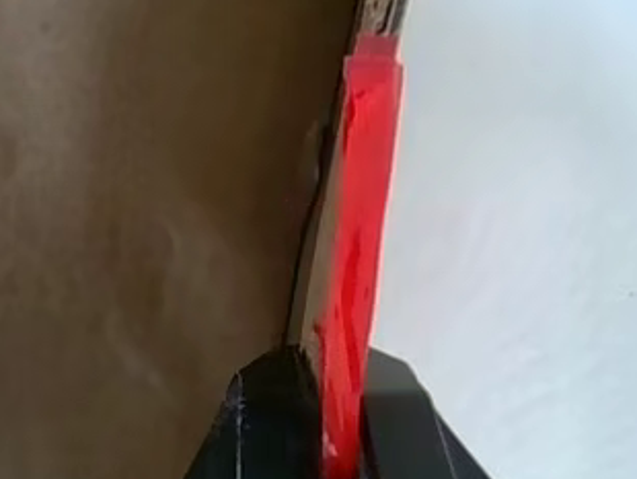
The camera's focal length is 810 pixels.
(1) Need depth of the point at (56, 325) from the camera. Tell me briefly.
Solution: Around 10.8 cm.
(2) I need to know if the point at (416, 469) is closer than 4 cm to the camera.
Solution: no
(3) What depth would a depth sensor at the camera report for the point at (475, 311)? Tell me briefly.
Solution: Roughly 17.8 cm.
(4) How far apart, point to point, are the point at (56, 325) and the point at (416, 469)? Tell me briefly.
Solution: They're about 6.1 cm apart.
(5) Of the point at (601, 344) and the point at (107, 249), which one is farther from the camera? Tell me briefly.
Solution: The point at (601, 344) lies farther out.
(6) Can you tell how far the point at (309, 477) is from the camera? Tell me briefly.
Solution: It's roughly 6.5 cm from the lens.
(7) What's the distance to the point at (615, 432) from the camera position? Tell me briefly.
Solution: About 16.9 cm.
